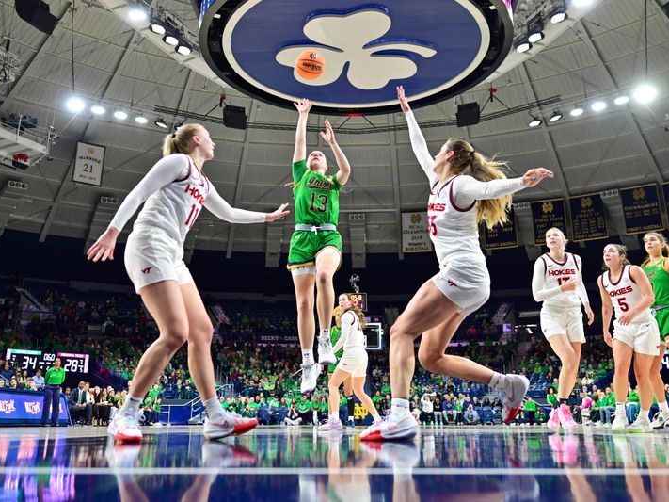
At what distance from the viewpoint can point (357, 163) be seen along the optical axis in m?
25.1

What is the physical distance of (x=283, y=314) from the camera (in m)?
31.8

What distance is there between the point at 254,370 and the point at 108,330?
765 centimetres

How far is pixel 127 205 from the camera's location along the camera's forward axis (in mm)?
3356

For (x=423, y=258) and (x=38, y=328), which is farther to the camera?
(x=423, y=258)

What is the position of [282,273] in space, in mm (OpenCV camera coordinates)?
(-2966, 1291, 31498)

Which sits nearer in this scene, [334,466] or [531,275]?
[334,466]

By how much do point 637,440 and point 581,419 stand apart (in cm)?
1379

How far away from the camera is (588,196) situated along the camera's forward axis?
23353mm

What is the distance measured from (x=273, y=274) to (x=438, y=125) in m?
13.6

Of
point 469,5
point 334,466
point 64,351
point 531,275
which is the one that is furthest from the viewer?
point 531,275

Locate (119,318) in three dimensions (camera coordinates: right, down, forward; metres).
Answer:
(-11.12, 3.51, 28.38)

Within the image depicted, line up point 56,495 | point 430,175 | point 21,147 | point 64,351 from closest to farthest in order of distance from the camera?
point 56,495 → point 430,175 → point 21,147 → point 64,351

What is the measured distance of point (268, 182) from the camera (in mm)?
25387

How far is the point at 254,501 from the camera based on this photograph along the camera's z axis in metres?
1.27

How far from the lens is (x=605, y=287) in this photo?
20.9 feet

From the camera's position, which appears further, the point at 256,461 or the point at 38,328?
the point at 38,328

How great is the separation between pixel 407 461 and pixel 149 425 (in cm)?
1581

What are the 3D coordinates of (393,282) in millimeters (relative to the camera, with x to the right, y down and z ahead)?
(3415, 1792, 31895)

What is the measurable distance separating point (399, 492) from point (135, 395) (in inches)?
99.6

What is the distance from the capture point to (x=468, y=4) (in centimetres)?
735

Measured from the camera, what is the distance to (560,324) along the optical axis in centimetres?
603

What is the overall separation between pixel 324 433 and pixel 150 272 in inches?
116
